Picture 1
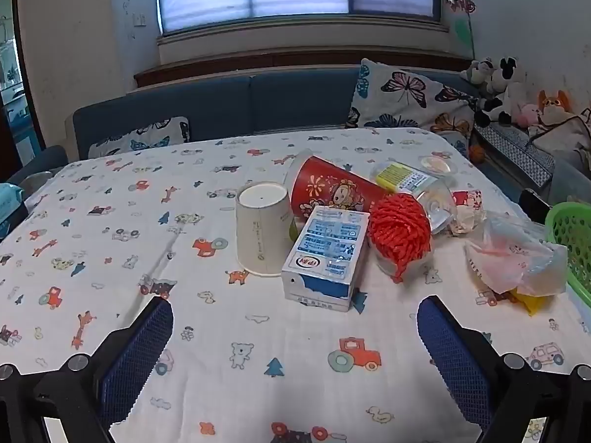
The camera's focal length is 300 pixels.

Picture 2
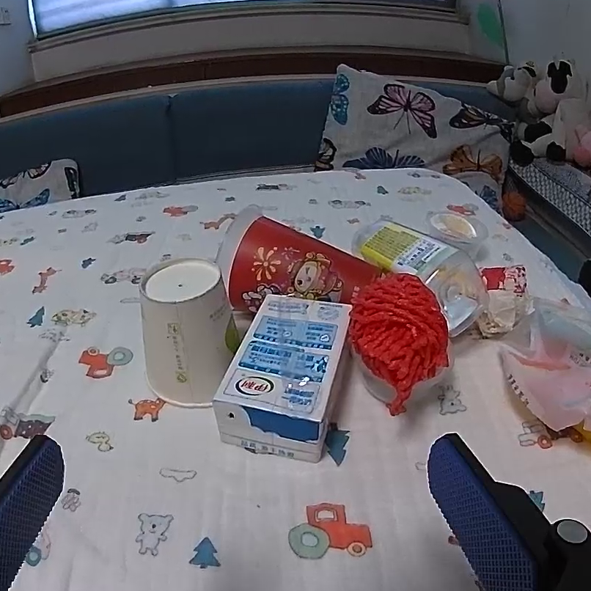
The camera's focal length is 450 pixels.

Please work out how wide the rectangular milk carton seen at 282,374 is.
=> About 2.5 in
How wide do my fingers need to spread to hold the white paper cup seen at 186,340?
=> About 2.2 in
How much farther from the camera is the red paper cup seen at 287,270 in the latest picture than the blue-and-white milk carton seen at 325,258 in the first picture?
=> 1.8 in
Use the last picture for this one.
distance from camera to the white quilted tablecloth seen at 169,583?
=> About 7.8 in
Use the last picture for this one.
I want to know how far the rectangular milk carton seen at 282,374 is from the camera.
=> About 10.4 in
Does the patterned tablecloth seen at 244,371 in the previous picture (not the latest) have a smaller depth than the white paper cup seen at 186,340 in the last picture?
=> Yes
